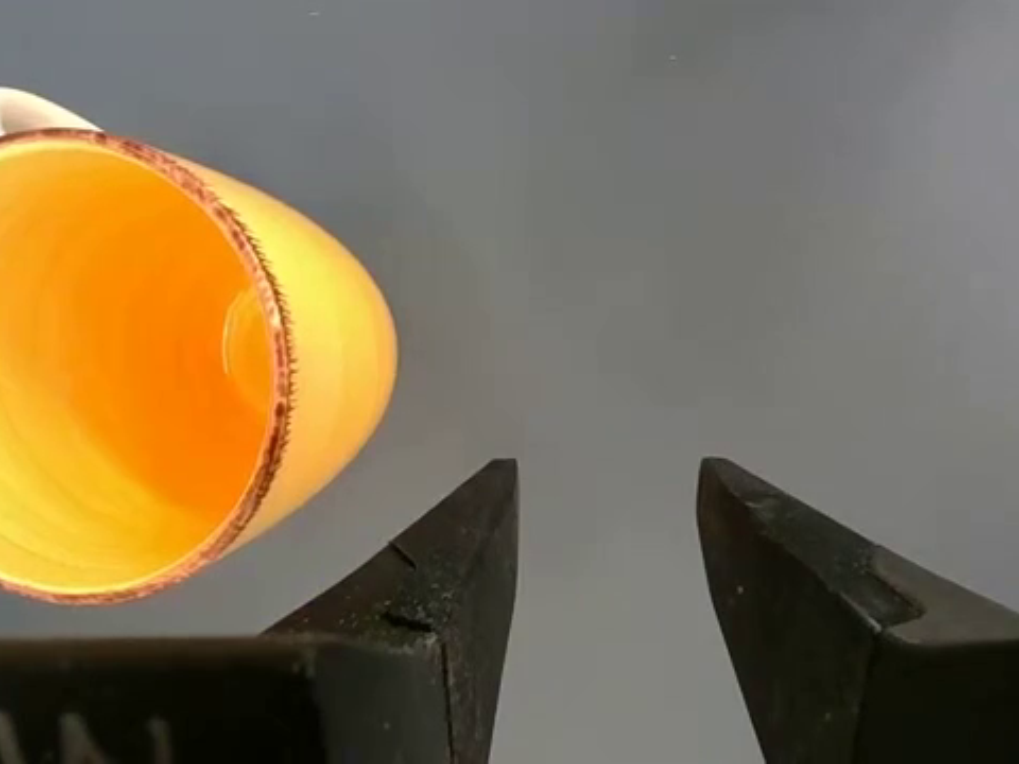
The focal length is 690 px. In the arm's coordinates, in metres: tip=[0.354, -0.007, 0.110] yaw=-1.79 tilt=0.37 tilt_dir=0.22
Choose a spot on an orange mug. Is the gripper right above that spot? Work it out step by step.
Orange mug: pixel (96, 363)
Going straight down, the gripper lands at: (654, 434)
Offset right in the image ≈ -0.135 m
Offset up in the image ≈ 0.021 m
Image right, in the arm's axes = (cos(yaw), sin(yaw)) = (cos(-1.79), sin(-1.79)) = (-0.217, -0.976)
Image up, in the arm's axes = (-sin(yaw), cos(yaw)) = (0.976, -0.217)
Move = offset right * image right + offset up * image up = -0.135 * (-0.217, -0.976) + 0.021 * (0.976, -0.217) = (0.050, 0.127) m
Goal = tip + move = (0.354, -0.007) + (0.050, 0.127) = (0.404, 0.120) m
Length of the move = sqrt(0.050^2 + 0.127^2) = 0.136 m
Lined up (within 0.02 m)? 0.136 >= 0.02, so no
